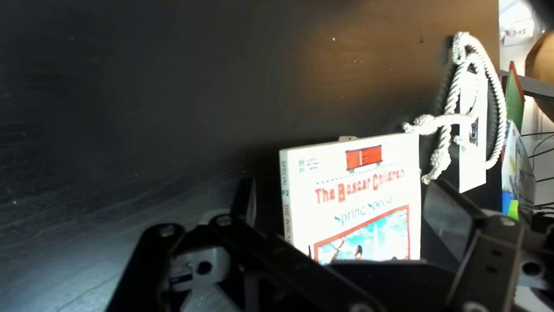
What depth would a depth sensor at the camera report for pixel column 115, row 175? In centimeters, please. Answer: That's 14.5 cm.
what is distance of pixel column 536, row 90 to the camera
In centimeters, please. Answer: Pixel column 536, row 90 sits about 121.1 cm away.
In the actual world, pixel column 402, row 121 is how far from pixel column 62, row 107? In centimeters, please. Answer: About 29.8 cm, straight-line.
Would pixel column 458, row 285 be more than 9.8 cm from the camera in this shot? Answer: no
